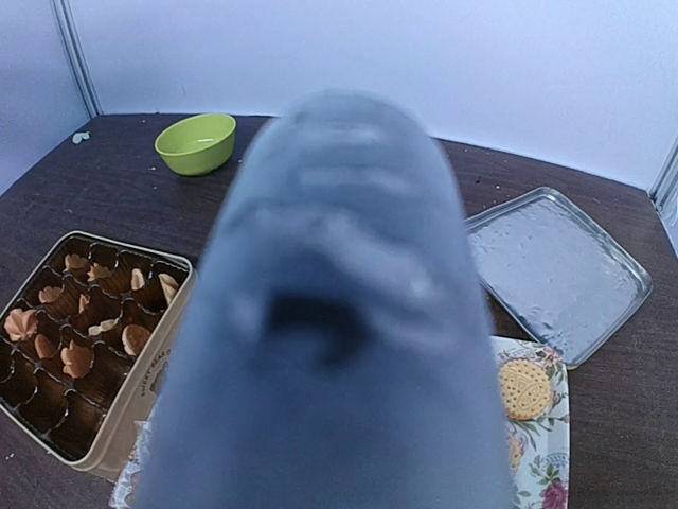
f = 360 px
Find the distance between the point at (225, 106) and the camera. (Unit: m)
0.602 metres
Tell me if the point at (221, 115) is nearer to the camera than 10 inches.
no
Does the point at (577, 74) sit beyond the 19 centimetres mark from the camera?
yes
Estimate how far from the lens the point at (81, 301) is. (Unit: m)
0.255 metres
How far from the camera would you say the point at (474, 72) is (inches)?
17.3 inches
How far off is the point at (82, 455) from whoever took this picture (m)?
0.162 metres
